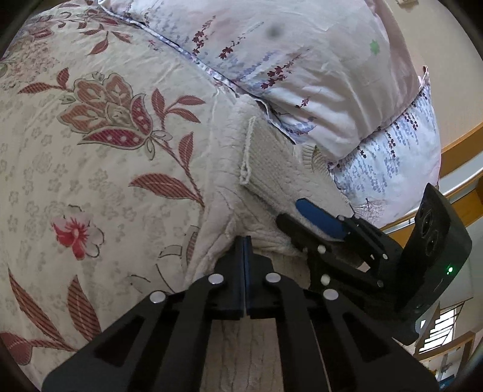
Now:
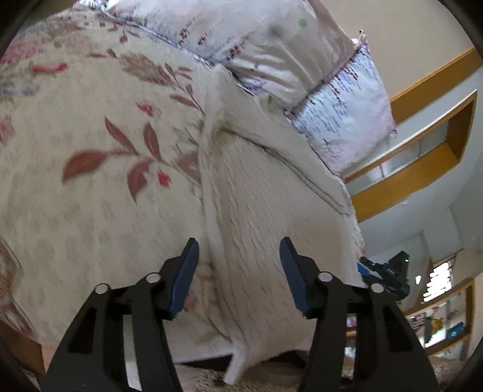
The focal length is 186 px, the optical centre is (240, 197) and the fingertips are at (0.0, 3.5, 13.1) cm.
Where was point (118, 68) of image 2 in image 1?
[54, 114]
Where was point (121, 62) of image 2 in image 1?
[67, 97]
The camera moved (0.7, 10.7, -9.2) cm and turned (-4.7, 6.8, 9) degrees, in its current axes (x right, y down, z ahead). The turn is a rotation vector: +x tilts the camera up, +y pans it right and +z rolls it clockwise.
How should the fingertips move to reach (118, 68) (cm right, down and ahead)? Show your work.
Same point in image 1: (54, 114)
Lens distortion: too large to triangulate
Depth ≈ 13.4 cm
Right of the camera ≈ -13.5 cm
Down from the camera ≈ -14.3 cm
Offset = (right, down, depth) − fingertips = (-13.5, -14.3, 13.4) − (0.0, 3.5, 13.1) = (-13.5, -17.8, 0.3) cm
Would the fingertips close on that exact spot? no
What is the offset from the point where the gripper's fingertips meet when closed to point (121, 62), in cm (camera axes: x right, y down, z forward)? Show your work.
Same point in image 1: (67, 97)
Lens distortion: too large to triangulate
Depth ≈ 14.0 cm
Right of the camera ≈ -14.0 cm
Down from the camera ≈ -15.9 cm
Offset = (right, down, depth) − fingertips = (-14.0, -15.9, 14.0) − (0.0, 3.5, 13.1) = (-14.0, -19.4, 0.9) cm
Would the fingertips close on that exact spot? no
